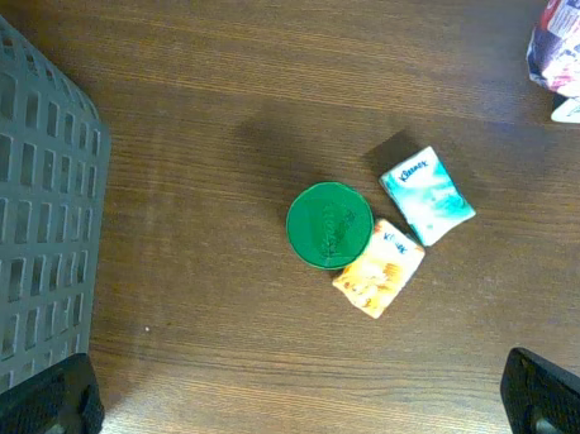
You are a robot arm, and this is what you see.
- To drag the teal packet located at (418, 184) toward the middle of the image, which side of it do you hold, right or left?
- left
- Relative to the gripper in the camera image, which side does the teal packet located at (418, 184) occupy, left or right?
- right
